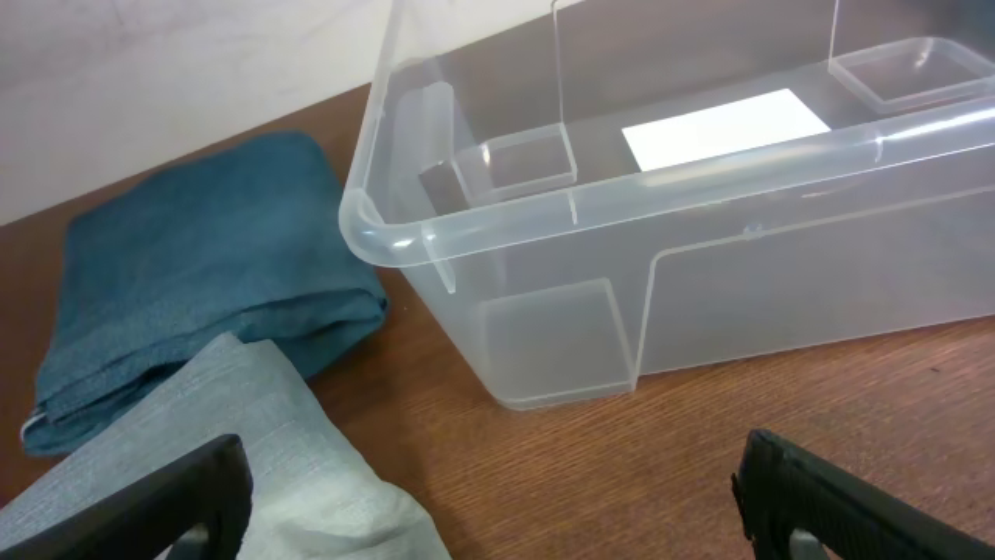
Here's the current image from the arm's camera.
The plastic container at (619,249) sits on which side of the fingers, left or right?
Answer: right
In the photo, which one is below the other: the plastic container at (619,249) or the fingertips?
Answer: the fingertips
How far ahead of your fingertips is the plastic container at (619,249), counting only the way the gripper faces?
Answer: roughly 8.6 cm
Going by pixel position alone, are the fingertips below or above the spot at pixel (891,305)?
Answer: below
